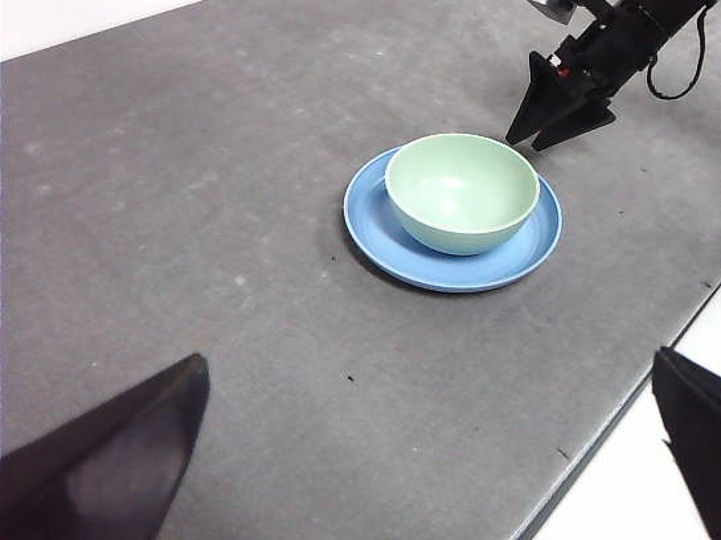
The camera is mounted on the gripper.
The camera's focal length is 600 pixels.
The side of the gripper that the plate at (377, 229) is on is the left.
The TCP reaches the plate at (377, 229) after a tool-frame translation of 5.2 cm to the left, 12.4 cm down and 40.0 cm forward.
